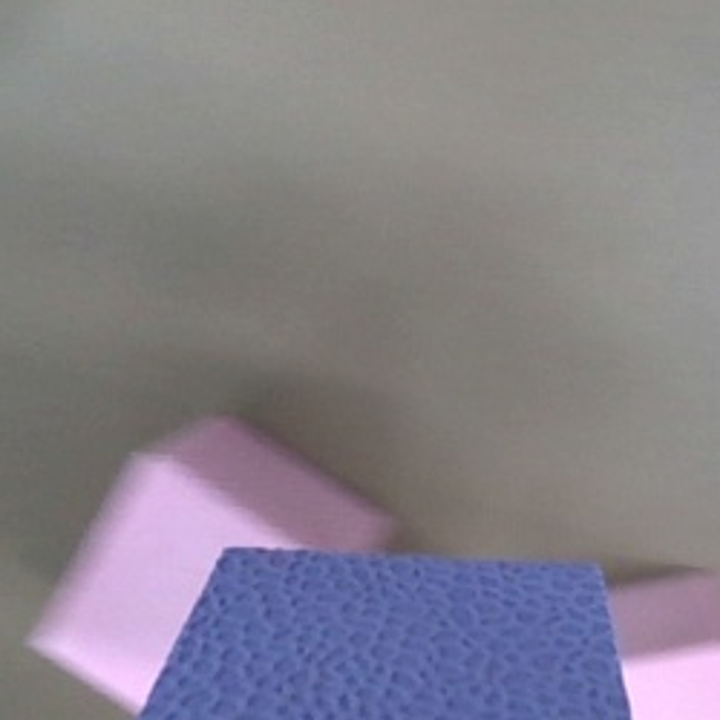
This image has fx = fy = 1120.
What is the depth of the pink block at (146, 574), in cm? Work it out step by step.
Physical size ~ 9.2 cm
Edge pixels: (34, 650), (310, 466)
Size in pixels = sqrt((310 - 34)**2 + (650 - 466)**2) = 332 px
Depth = focal length * physical size / size in pixels = 1120 * 9.2 / 332 = 31.0 cm
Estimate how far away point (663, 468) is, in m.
0.327
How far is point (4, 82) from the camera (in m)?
0.330
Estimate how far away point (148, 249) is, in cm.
33.3
